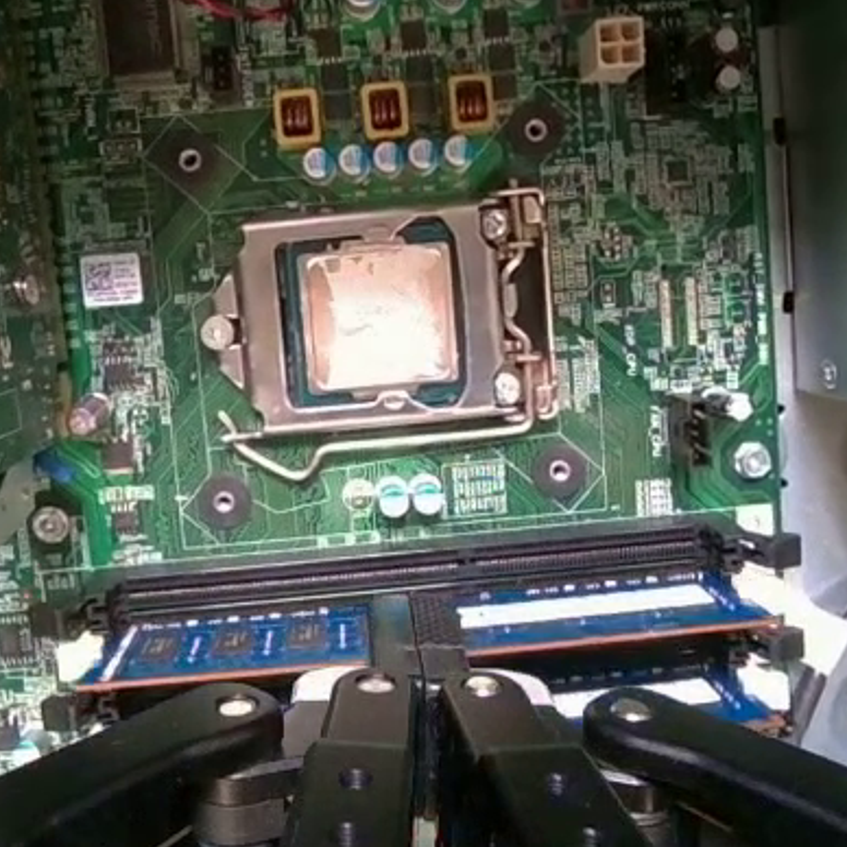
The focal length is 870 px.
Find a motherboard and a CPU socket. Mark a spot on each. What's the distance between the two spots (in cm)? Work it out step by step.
Motherboard: at (278, 201), depth ≈ 18.5 cm
CPU socket: at (385, 319), depth ≈ 18.5 cm
Difference across the image ≈ 3.4 cm
Depth difference = 18.5 - 18.5 = 0.0 cm
Straight-line distance = sqrt(difference across the image^2 + depth difference^2) = sqrt(3.4^2 + 0.0^2) = 3.4 cm
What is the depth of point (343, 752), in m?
0.09
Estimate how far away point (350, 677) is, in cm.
12.2
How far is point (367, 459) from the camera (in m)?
0.19
